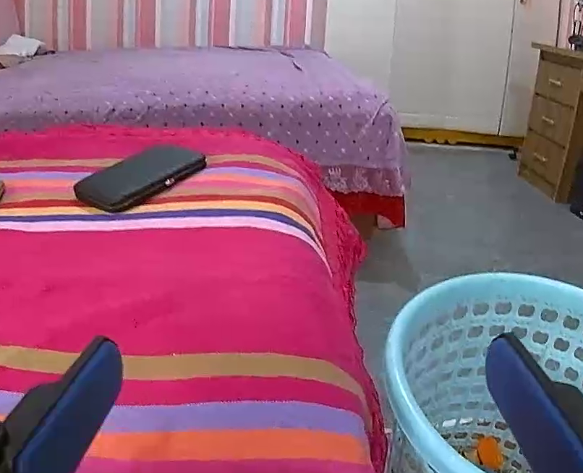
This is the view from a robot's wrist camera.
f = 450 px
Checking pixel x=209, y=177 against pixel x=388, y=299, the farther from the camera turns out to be pixel x=388, y=299.
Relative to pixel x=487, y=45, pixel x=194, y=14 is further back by 1.2 ft.
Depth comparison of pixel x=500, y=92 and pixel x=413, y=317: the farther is pixel x=500, y=92.
